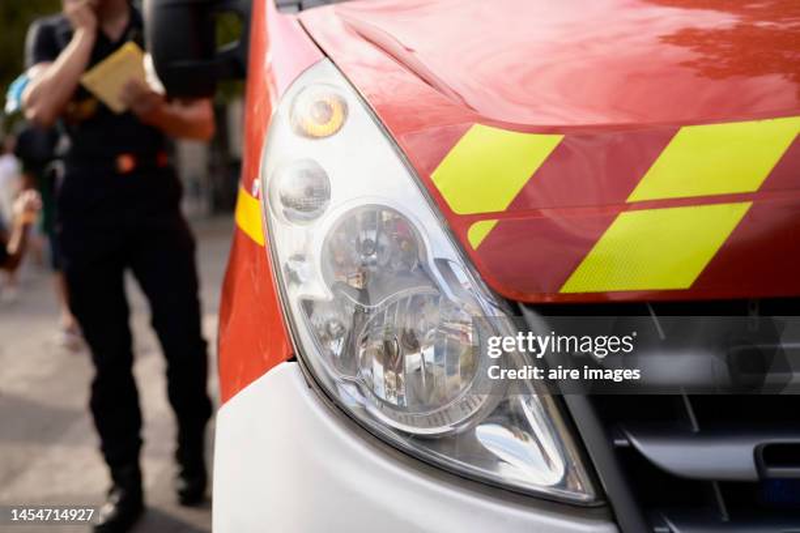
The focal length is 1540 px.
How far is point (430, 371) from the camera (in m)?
2.504
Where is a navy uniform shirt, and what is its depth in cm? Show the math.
Position in the image: (105, 137)
Edge pixels: (60, 15), (133, 221)
Size in pixels = √((133 - 60)² + (221 - 15)²) = 219 px
Actual size ≈ 58.4 cm
Depth = focal length · actual size / size in pixels = 1540 · 58.4 / 219 = 410.7 cm
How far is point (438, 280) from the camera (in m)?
2.510
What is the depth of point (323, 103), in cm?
266.0
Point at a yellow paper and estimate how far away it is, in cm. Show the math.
Position in the image: (115, 75)
Edge pixels: (97, 97), (139, 47)
Size in pixels = √((139 - 97)² + (97 - 47)²) = 65 px
Actual size ≈ 16.7 cm
Depth = focal length · actual size / size in pixels = 1540 · 16.7 / 65 = 395.7 cm
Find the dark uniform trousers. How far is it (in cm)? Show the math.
Position in the image: (106, 303)
Edge pixels: (114, 175), (179, 457)
Size in pixels = √((179 - 114)² + (457 - 175)²) = 289 px
Actual size ≈ 76.8 cm
Depth = focal length · actual size / size in pixels = 1540 · 76.8 / 289 = 409.2 cm
